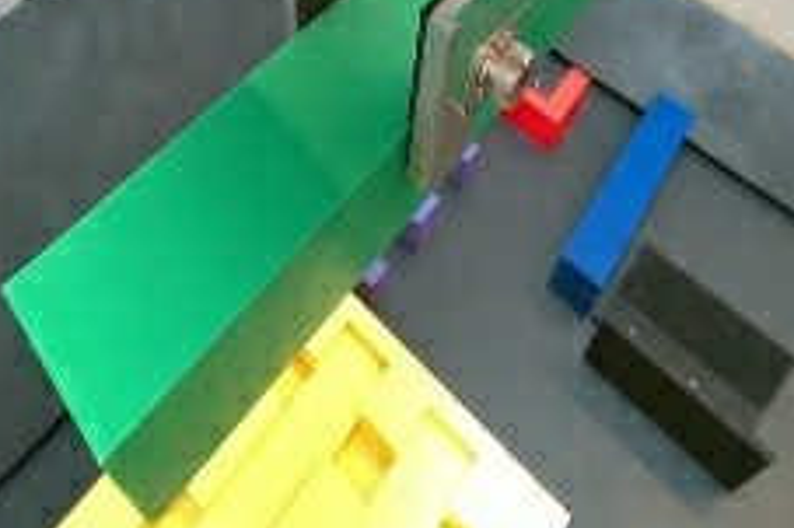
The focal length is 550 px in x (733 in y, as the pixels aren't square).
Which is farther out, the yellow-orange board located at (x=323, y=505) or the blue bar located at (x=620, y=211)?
The blue bar lies farther out.

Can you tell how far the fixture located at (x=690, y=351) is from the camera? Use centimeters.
43.6 centimeters or so.

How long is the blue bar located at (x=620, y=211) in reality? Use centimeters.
Probably 20.0 centimeters.

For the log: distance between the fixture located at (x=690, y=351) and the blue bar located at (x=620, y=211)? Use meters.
It's about 0.099 meters.

